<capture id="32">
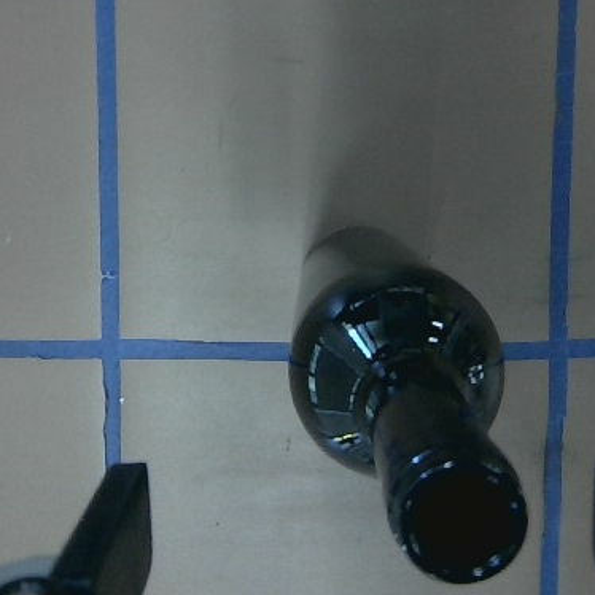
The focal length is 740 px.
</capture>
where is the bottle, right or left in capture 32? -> Right
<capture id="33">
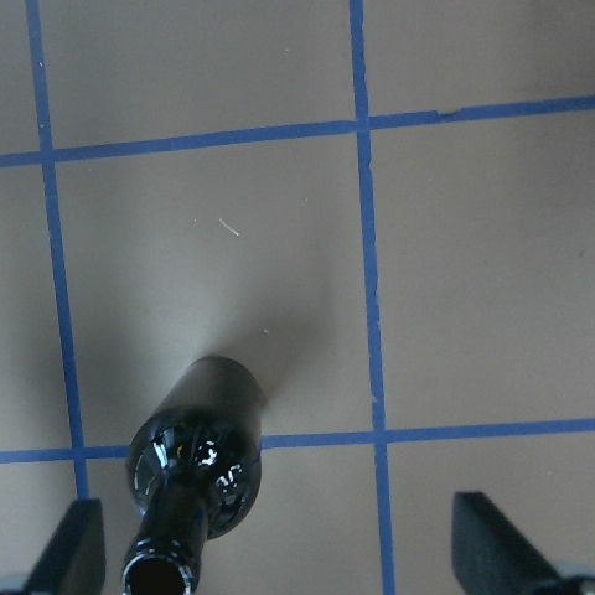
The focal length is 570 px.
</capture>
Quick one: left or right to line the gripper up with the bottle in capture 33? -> Left
